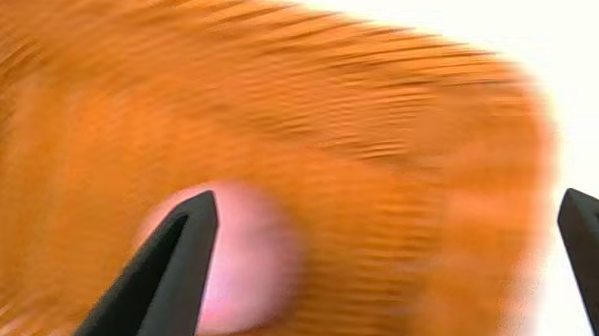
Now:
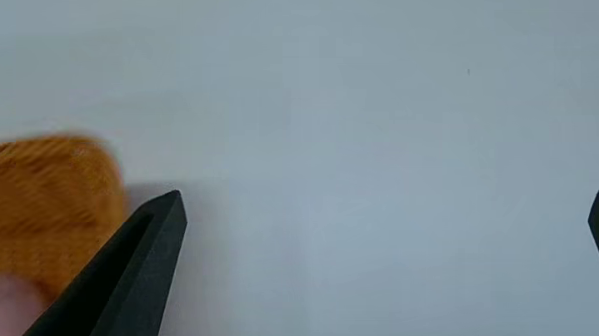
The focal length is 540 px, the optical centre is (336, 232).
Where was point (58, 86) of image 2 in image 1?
out of view
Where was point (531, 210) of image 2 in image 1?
out of view
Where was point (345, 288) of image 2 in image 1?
out of view
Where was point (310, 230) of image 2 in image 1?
out of view
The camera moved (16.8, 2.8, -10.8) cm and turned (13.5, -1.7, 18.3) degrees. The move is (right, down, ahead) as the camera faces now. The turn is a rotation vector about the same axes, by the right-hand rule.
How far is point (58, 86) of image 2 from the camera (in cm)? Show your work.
In image 1: out of view, so can't triangulate
Depth by eye ≈ 41.7 cm
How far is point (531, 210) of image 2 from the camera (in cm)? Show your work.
In image 1: out of view, so can't triangulate
Depth by eye ≈ 34.3 cm
